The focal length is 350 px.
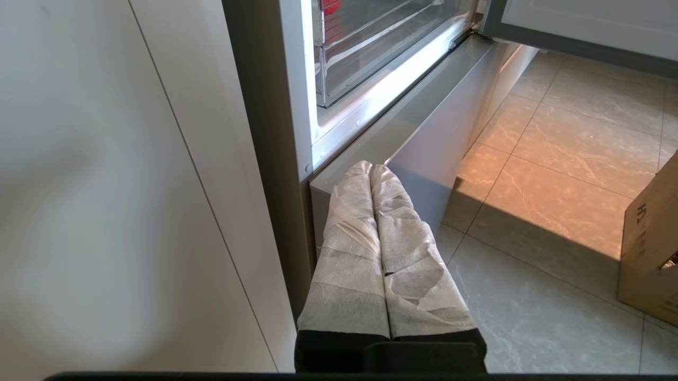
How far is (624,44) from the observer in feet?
1.972

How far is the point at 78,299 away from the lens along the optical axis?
10.18 inches

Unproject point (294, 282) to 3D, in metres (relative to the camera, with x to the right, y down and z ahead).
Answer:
(-0.074, 0.153, 0.605)

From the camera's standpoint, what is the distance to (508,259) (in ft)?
4.183

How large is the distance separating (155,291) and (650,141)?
7.529 feet

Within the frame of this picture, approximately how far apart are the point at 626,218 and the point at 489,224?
0.553 meters

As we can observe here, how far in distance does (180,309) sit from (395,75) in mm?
444

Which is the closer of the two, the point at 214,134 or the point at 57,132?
the point at 57,132

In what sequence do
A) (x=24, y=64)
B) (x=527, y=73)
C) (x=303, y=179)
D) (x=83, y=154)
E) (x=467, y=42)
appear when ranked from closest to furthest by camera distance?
1. (x=24, y=64)
2. (x=83, y=154)
3. (x=303, y=179)
4. (x=467, y=42)
5. (x=527, y=73)

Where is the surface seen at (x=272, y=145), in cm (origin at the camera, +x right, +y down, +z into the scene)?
(-7.1, -5.5, 38.7)

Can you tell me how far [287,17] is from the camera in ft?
0.937

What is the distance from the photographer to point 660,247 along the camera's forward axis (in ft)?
3.408

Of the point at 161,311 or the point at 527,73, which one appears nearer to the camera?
the point at 161,311

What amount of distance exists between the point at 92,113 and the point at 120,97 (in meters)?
0.019

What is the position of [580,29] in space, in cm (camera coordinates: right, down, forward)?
(44.0, -29.6, 61.7)

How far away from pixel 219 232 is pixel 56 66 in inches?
8.25

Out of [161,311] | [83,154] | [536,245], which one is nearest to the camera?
[83,154]

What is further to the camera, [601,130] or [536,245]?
[601,130]

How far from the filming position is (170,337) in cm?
37.1

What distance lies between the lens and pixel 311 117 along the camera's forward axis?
386 millimetres

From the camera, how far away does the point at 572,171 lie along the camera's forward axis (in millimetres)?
1598

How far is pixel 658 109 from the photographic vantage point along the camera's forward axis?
1.935 meters

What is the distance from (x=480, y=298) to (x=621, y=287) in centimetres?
48.1
